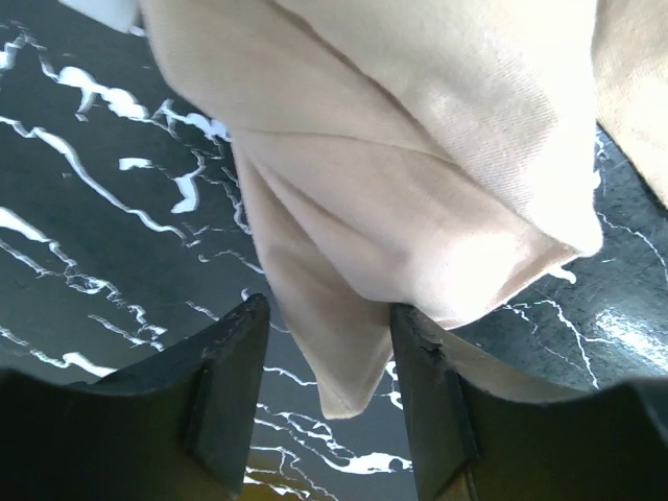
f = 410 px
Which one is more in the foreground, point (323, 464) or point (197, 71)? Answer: Point (197, 71).
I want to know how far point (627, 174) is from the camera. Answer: 0.121 meters.
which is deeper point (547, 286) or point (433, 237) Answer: Point (547, 286).
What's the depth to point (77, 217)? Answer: 0.154 meters.
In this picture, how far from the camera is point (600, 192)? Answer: 0.124 meters.
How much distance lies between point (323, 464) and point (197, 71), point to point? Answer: 0.185 meters.
